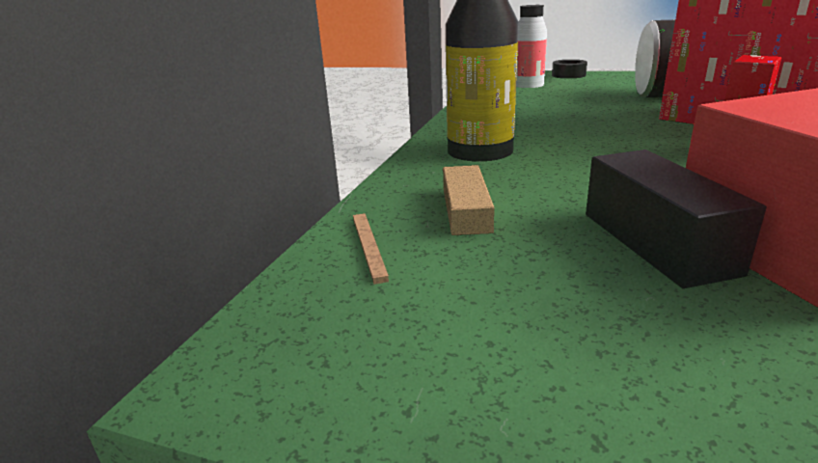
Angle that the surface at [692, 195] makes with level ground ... 0°
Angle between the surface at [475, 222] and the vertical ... 0°
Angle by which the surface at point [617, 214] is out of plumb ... 0°
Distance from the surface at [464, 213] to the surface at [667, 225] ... 11 centimeters
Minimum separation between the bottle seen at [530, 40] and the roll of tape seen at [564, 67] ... 4 centimeters
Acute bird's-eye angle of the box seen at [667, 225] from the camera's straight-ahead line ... 12°
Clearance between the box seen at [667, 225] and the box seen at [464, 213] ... 6 centimeters
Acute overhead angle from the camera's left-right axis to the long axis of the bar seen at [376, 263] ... 77°
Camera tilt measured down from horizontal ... 27°
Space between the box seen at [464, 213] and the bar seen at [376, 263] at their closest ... 5 centimeters
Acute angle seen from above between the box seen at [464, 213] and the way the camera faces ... 1°
